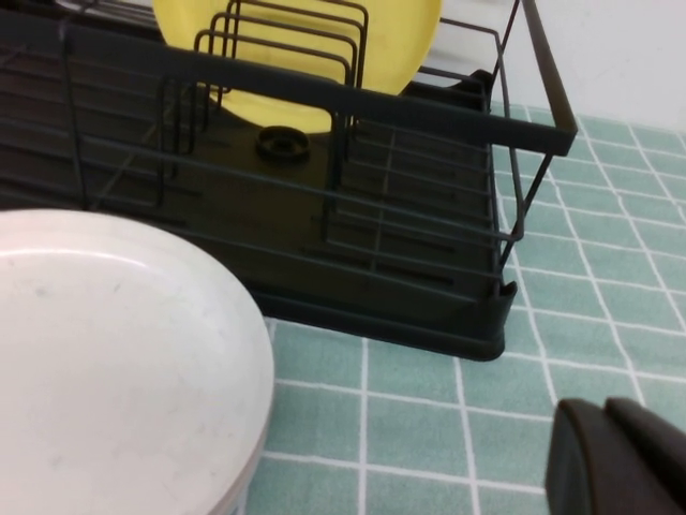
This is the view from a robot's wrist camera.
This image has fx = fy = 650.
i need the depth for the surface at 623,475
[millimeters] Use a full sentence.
The range from the camera to the surface at 623,475 is 86 mm.
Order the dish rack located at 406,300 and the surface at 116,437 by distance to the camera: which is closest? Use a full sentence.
Out of the dish rack located at 406,300 and the surface at 116,437, closest to the camera is the surface at 116,437.
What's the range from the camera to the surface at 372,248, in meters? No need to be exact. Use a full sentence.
The surface at 372,248 has a depth from the camera of 0.38 m.
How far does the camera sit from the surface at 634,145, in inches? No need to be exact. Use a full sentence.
From the lens, the surface at 634,145 is about 21 in away.
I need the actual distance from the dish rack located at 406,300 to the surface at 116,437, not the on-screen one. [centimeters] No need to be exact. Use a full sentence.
Between the dish rack located at 406,300 and the surface at 116,437, the distance is 16 cm.
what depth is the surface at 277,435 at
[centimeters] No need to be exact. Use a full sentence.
The z-distance from the camera to the surface at 277,435 is 28 cm.
